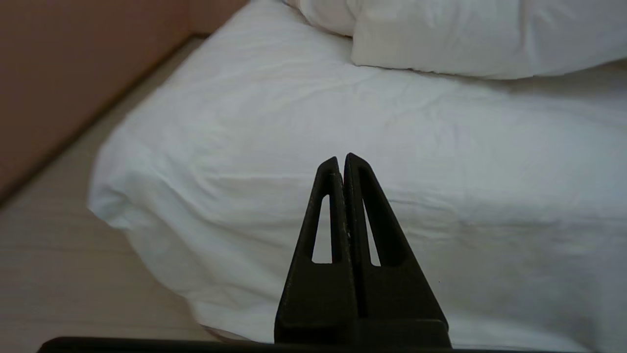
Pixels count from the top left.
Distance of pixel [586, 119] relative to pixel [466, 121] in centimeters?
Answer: 17.0 cm.
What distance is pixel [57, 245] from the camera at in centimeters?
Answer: 89.5 cm.
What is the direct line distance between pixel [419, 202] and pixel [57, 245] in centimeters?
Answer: 100.8 cm.
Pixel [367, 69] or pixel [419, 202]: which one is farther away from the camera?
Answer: Pixel [367, 69].
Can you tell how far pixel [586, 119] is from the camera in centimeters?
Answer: 41.4 cm.
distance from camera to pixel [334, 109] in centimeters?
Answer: 39.5 cm.
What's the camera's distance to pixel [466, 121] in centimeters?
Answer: 39.3 cm.
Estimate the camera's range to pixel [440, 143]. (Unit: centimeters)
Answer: 36.3 cm.
